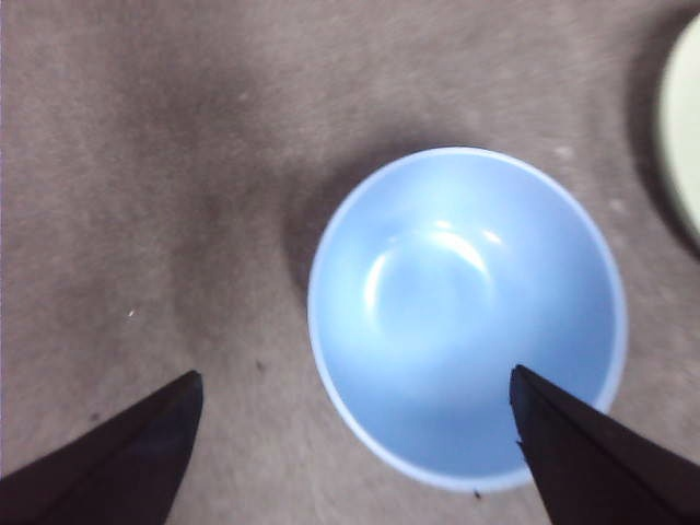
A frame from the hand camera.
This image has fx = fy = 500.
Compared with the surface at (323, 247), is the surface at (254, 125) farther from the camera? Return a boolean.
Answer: True
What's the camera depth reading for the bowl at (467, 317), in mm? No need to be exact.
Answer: 251
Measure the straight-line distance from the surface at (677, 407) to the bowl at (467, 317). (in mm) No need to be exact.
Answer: 135
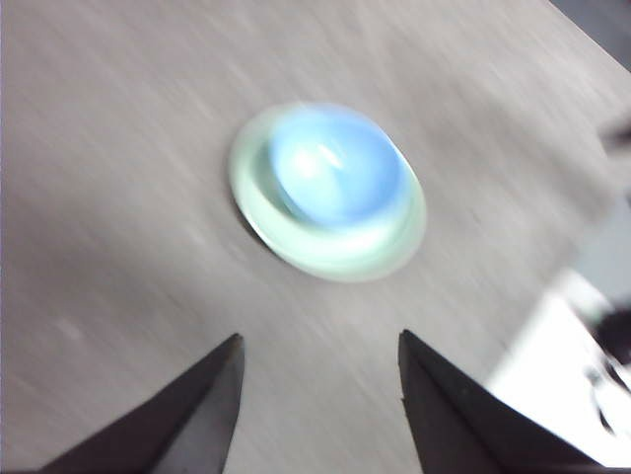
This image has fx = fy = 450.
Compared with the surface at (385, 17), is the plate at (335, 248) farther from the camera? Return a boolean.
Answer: False
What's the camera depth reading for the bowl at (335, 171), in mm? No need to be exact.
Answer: 493
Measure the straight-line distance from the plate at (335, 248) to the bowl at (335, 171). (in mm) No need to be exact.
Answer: 93
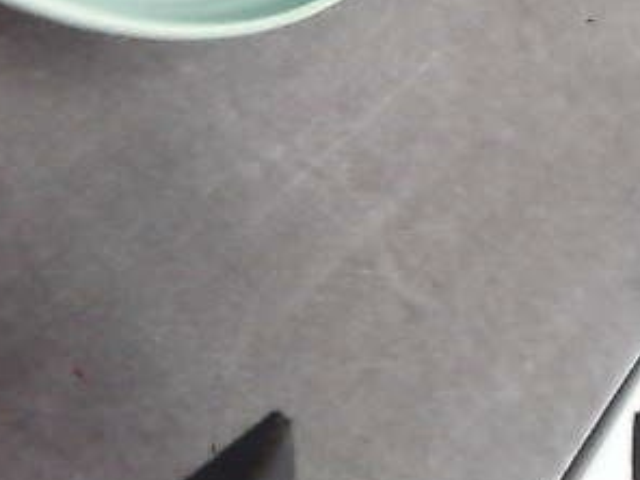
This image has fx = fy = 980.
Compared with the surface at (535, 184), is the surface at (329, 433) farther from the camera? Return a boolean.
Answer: False
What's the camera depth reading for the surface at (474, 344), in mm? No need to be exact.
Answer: 363
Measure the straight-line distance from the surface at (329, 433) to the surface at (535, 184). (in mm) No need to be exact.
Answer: 138
